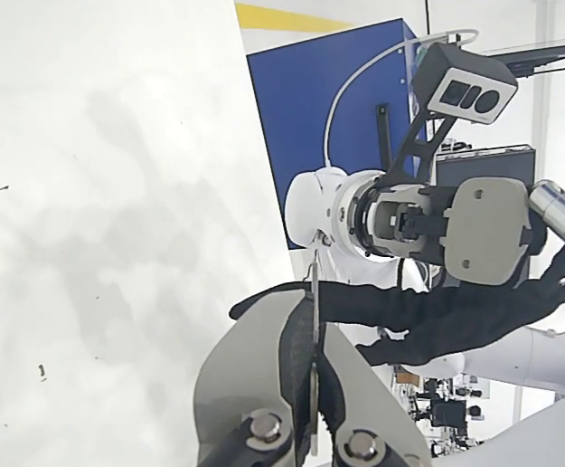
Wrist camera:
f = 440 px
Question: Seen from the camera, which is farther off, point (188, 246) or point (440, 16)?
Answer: point (440, 16)

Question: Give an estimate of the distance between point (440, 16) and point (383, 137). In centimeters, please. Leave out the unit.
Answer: 689.6

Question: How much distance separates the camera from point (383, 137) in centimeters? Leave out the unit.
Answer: 86.8

